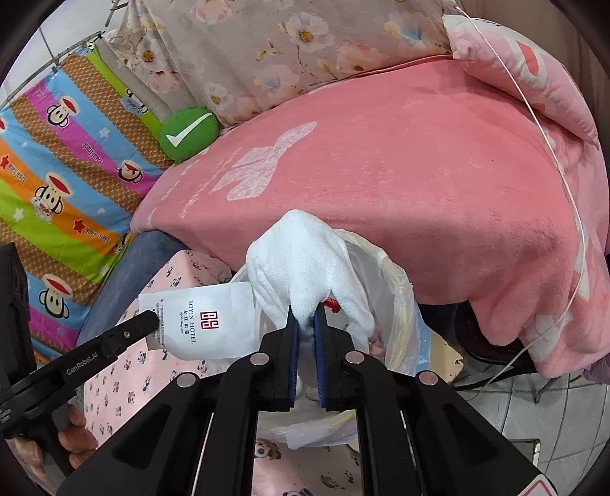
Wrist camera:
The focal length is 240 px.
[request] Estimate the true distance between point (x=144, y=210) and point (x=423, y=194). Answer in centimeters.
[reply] 110.5
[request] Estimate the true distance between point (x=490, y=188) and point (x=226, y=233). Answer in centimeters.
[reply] 45.4
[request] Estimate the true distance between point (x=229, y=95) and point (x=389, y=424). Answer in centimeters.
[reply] 120.2
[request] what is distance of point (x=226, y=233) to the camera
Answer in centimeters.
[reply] 46.2
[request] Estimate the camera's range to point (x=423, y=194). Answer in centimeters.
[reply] 23.1
